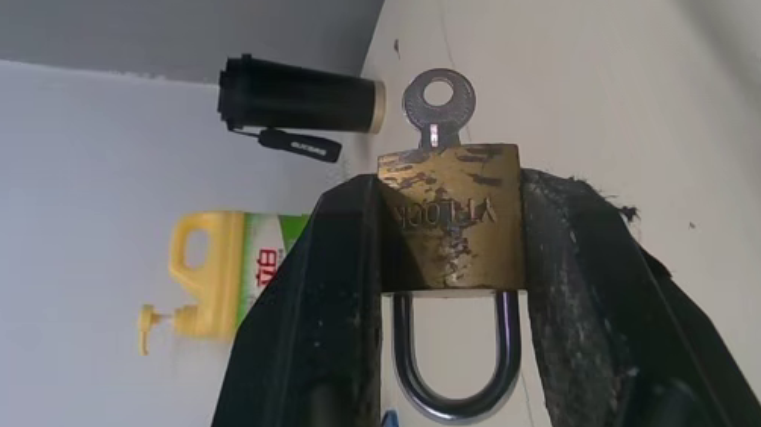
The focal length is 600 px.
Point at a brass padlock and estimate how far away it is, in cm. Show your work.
Location: (450, 191)
Endpoints: (445, 69), (459, 422)
Size in pixels = √((459 - 445)² + (422 - 69)²) = 353 px
Physical size ≈ 6.1 cm
Distance from the camera = focal length · physical size / size in pixels = 600 · 6.1 / 353 = 10.4 cm
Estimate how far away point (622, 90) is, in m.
0.292
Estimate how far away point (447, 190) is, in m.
0.095
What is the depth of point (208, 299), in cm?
70.6
